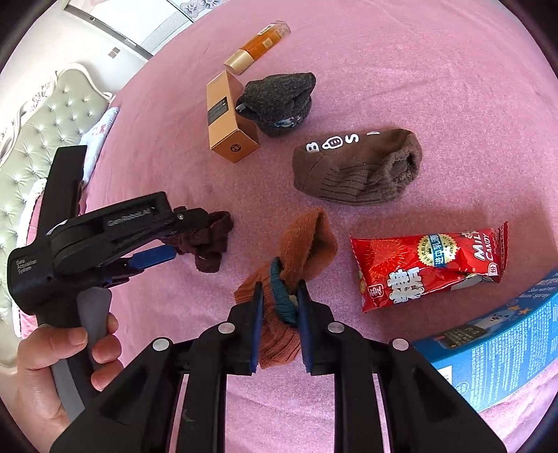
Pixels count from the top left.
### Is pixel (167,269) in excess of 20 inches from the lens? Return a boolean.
false

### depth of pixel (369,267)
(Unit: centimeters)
about 11.5 centimeters

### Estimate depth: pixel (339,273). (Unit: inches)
about 5.4 inches

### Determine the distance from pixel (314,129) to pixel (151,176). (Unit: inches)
about 10.9 inches

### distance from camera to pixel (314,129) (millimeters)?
about 170 millimeters

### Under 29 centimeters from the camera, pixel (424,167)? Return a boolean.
true

